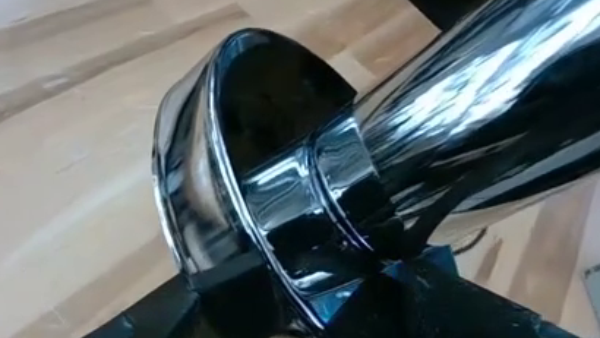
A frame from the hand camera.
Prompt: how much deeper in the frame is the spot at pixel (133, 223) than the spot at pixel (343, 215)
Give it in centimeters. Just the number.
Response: 14.7

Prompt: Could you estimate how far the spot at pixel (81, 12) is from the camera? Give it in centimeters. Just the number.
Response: 32.0

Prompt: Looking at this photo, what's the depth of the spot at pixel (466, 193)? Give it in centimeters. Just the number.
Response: 9.9

